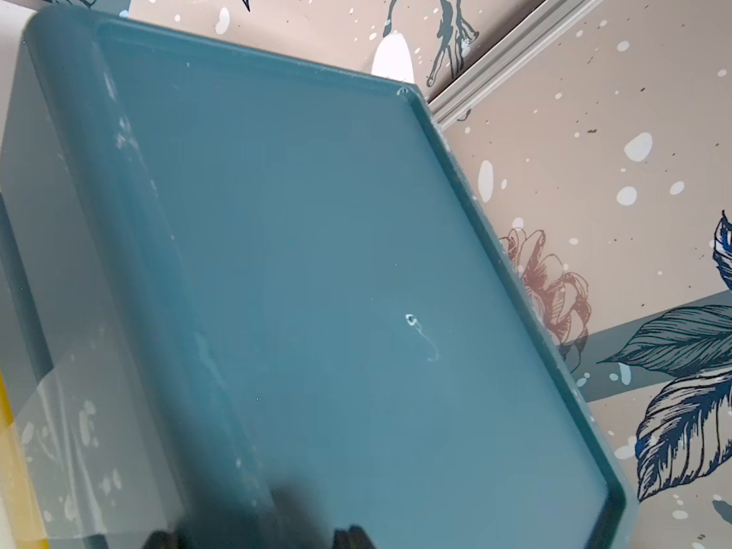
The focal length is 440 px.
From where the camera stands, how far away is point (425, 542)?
0.122 meters

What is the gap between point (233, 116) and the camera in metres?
0.134

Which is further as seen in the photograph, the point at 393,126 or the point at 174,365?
the point at 393,126

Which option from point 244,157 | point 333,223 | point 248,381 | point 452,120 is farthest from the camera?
point 452,120

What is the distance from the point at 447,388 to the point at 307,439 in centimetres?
6.8

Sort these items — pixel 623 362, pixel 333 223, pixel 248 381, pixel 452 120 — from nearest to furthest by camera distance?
pixel 248 381 → pixel 333 223 → pixel 623 362 → pixel 452 120

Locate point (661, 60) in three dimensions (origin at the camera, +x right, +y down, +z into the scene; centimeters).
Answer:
(37.3, -26.2, 70.6)

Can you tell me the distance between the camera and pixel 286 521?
9.0 centimetres

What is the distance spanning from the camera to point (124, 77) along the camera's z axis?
10.7 cm

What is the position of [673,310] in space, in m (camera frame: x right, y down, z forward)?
(0.394, 0.048, 0.704)

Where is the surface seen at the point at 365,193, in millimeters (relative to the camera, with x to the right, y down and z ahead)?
(-2, -29, 173)

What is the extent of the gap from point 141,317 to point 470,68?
33.10 inches

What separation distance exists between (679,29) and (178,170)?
0.776 meters

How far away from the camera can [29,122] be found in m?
0.098

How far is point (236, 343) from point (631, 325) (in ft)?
2.436

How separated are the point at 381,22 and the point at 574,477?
630 millimetres

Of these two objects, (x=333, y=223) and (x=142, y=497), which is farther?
(x=333, y=223)

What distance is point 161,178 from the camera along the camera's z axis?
0.103 meters

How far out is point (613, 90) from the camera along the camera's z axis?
2.412 feet

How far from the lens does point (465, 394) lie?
167mm

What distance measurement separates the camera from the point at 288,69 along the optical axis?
16.9 centimetres

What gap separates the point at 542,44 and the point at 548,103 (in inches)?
3.38

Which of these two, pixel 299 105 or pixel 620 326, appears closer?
pixel 299 105
